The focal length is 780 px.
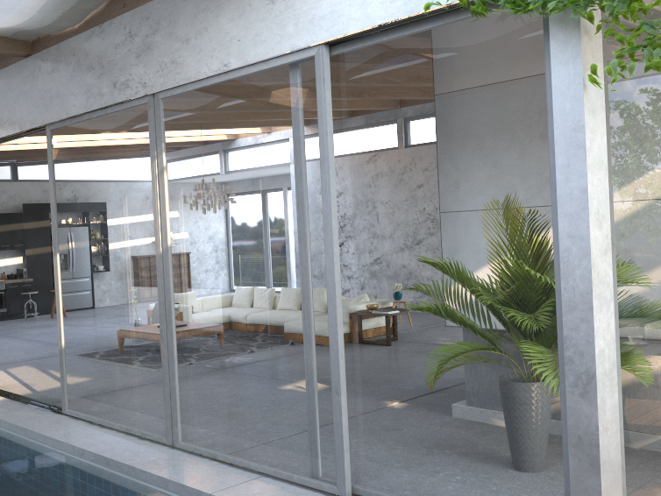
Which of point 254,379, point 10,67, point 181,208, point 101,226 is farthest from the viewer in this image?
point 10,67

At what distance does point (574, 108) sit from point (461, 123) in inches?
26.6

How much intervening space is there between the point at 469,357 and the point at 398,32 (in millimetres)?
1818

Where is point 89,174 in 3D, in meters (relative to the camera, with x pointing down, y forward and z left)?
(-0.64, 6.66, 2.09)

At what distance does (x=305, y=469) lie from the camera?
16.2 feet

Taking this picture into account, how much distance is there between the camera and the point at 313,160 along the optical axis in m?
4.74

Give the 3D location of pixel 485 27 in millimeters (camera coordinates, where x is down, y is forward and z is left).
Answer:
(-1112, 3958, -778)

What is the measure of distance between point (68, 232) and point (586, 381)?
497cm

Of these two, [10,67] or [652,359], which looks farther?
[10,67]

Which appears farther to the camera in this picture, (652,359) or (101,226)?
(101,226)

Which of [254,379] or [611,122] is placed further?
[254,379]

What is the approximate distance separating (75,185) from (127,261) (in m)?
1.06

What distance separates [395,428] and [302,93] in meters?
2.08

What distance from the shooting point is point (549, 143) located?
147 inches

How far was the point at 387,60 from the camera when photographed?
440cm

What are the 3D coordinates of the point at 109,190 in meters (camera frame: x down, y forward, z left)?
(-0.48, 6.45, 1.86)

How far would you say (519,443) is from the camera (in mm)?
3956

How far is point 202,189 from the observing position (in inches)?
218

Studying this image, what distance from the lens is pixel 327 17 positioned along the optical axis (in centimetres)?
457

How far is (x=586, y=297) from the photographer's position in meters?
3.57

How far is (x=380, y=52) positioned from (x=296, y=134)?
75 centimetres

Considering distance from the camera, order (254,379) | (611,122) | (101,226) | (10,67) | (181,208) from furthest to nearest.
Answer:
(10,67) > (101,226) > (181,208) > (254,379) > (611,122)

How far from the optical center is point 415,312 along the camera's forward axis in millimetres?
4366
